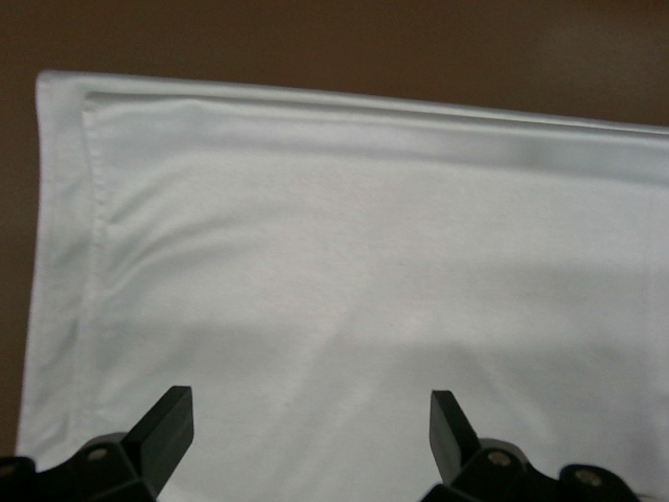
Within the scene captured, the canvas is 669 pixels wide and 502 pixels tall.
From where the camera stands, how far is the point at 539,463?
12.40 inches

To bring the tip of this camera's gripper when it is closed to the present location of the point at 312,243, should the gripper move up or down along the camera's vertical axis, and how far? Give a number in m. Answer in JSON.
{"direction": "up", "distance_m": 0.072}

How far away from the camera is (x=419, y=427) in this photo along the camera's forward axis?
0.316 metres

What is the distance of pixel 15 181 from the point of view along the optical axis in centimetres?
31.9

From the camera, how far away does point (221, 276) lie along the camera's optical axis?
1.037ft

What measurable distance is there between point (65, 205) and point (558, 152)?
15.25 inches

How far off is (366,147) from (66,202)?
23.9 centimetres

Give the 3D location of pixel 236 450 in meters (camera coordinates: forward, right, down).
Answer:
(0.318, -0.080, 0.154)

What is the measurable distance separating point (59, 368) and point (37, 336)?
1.23 inches

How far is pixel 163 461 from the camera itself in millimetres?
127

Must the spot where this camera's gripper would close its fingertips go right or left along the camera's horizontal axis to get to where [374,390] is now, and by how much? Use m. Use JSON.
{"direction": "right", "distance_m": 0.039}

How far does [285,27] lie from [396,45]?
8.7 centimetres

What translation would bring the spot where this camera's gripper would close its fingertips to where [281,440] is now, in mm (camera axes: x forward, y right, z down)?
(153, -34, 83)

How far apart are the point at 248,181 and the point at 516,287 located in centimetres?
22.4

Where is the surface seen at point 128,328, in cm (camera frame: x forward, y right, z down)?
(31.7, -16.5, 5.8)

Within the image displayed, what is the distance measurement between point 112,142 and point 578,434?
0.429 metres

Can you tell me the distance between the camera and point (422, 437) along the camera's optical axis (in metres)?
0.316

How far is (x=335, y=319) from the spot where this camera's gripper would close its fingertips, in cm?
15.2

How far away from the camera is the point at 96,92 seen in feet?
1.018

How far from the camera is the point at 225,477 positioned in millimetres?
318

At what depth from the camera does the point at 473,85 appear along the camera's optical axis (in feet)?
1.022

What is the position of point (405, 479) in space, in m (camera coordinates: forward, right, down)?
(0.317, 0.053, 0.176)
